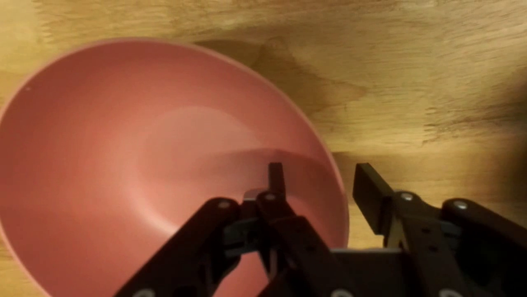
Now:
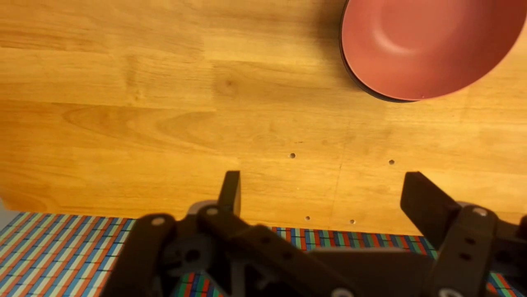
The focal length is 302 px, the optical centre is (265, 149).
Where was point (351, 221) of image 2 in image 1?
out of view
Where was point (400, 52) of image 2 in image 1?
out of view
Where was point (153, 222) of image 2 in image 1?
on the gripper
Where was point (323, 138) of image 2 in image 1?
out of view
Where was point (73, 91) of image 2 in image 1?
out of view
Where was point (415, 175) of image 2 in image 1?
on the gripper
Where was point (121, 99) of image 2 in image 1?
out of view
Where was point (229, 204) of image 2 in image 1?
on the gripper
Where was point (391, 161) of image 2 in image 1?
out of view
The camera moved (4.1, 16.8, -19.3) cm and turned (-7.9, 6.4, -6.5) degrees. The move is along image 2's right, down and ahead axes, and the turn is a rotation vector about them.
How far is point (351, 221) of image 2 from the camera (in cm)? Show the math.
Match in image 1: out of view, so can't triangulate
Depth ≈ 55.6 cm
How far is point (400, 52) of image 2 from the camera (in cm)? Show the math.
Match in image 1: out of view, so can't triangulate
Depth ≈ 40.3 cm
